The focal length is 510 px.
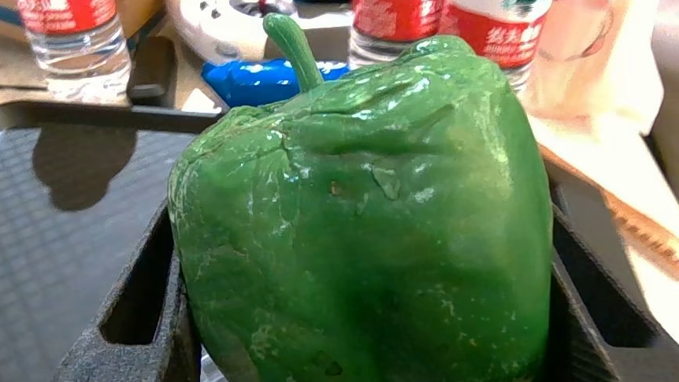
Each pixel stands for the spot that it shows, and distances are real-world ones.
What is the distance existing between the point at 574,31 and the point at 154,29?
343 millimetres

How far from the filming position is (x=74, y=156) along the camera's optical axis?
0.340 meters

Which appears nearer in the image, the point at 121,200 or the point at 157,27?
the point at 121,200

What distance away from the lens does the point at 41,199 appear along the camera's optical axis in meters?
0.307

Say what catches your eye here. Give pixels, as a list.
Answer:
- glossy dark-green bell pepper (361, 270)

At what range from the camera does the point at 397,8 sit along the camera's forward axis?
34.0 centimetres

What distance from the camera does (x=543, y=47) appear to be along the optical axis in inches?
13.78

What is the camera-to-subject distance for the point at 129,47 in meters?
0.431

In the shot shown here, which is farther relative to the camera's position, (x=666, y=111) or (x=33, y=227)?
(x=666, y=111)

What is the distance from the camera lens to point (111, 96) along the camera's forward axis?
1.277 ft

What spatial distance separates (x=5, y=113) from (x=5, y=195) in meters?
0.087

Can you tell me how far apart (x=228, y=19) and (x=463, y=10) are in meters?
0.177

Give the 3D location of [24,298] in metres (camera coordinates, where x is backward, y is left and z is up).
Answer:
(-0.250, 0.160, -0.055)

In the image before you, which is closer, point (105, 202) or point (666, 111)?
point (105, 202)

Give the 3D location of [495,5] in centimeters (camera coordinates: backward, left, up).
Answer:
(-30.8, -9.1, 10.9)

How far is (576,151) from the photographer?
1.147 feet

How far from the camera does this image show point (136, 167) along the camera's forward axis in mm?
333

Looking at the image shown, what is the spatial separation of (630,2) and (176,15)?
32.6 centimetres
